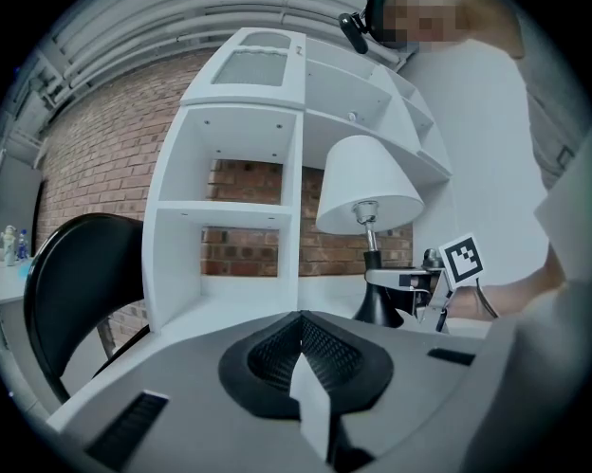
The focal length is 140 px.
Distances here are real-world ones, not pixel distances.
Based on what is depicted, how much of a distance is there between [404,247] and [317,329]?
86.2 centimetres

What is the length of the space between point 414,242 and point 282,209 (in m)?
0.761

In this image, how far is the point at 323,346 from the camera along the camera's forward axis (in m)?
0.074

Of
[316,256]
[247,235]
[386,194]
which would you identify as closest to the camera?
[386,194]

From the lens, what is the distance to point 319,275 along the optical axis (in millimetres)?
572

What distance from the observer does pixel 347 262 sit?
0.607 meters

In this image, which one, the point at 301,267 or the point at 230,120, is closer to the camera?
the point at 230,120

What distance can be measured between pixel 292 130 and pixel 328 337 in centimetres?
39.3

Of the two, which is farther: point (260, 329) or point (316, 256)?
point (316, 256)

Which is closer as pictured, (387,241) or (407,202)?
(407,202)

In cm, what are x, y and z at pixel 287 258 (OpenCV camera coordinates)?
(-1.5, 4.1, 26.6)

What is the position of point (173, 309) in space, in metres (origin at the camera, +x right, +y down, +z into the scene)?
(-0.270, 0.161, 0.236)

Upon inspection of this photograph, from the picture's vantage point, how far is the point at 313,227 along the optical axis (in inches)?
22.86

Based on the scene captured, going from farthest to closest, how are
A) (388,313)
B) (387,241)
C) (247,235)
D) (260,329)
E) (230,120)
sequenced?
(387,241) > (247,235) > (230,120) > (388,313) > (260,329)

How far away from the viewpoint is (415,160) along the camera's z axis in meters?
0.388

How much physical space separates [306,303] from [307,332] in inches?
16.08

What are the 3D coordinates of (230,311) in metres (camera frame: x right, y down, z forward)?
(-0.170, 0.193, 0.325)

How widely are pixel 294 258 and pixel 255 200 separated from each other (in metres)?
0.372

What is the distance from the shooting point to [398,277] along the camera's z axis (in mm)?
190

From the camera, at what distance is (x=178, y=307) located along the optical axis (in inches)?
10.21

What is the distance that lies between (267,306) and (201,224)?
0.298 meters

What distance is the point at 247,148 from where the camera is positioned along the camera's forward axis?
1.277 ft

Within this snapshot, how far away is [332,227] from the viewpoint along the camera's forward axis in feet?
1.074
